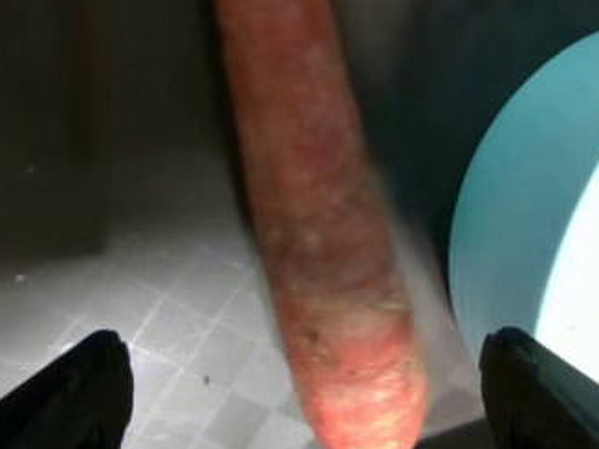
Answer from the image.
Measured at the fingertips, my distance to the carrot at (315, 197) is 2.7 cm.
